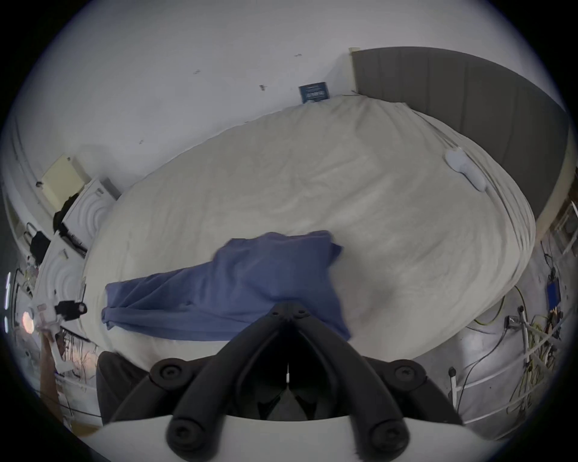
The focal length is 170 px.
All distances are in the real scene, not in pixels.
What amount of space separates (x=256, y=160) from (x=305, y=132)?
19.4 cm

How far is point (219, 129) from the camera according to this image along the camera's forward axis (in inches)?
38.36

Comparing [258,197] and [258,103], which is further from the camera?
[258,103]

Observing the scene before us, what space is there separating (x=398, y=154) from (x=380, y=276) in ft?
1.015

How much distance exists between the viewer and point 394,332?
0.163m

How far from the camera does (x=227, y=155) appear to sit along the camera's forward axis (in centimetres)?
57.9

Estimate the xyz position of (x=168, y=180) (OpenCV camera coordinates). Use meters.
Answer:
(-0.564, -0.236, 0.646)

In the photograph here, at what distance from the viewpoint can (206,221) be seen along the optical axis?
37.4 cm

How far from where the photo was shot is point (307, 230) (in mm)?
285

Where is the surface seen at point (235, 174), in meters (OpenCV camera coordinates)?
(-0.156, -0.164, 0.462)

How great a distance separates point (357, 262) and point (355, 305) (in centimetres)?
6.2

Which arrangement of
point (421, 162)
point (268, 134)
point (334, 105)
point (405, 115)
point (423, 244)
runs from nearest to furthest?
point (423, 244) → point (421, 162) → point (405, 115) → point (268, 134) → point (334, 105)

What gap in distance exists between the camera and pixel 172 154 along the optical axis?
102.0 cm

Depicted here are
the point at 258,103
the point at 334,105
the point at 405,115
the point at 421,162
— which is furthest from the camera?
the point at 258,103

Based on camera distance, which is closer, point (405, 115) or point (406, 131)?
point (406, 131)

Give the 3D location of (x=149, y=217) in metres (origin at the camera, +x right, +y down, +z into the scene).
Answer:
(-0.515, -0.051, 0.491)

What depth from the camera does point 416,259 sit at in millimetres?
202

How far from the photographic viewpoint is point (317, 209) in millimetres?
306

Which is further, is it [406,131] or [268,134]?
[268,134]

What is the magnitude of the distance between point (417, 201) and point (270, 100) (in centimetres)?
107.3

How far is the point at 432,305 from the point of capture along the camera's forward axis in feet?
0.529

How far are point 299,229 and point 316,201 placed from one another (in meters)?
0.067

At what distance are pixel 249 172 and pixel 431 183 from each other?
1.471 feet
